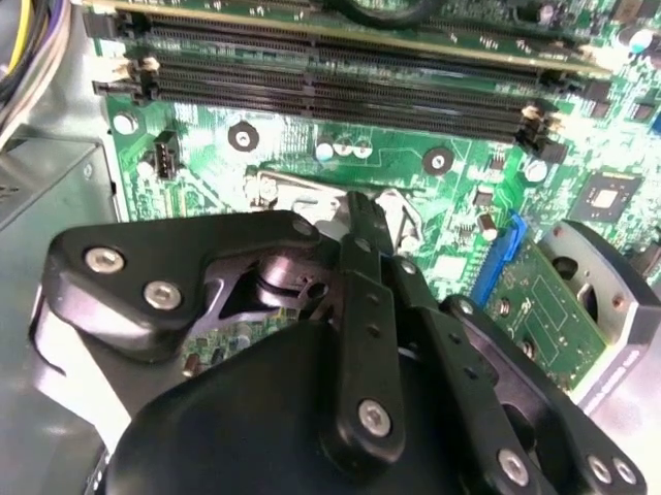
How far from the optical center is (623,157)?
15.6 cm

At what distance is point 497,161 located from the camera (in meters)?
0.157

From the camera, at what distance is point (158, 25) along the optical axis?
126mm

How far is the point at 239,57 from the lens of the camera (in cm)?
13.6

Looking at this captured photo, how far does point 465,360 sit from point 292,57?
0.108m

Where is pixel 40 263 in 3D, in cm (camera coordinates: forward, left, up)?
(13.3, 9.5, -0.6)

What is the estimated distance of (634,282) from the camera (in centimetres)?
11.8

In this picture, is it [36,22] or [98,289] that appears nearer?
[98,289]

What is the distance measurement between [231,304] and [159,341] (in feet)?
0.135

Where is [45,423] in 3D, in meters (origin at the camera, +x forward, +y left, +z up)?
(0.145, 0.102, -0.064)

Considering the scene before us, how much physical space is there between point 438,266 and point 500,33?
0.099 meters

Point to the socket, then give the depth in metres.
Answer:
(300, 196), 0.163 metres

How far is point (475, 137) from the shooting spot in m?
0.147

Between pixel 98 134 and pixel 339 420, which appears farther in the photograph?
pixel 98 134

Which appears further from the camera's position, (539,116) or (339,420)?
(539,116)

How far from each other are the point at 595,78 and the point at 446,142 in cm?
5.0

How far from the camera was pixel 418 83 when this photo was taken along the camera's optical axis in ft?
0.456

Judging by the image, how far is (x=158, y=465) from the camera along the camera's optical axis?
5.3cm
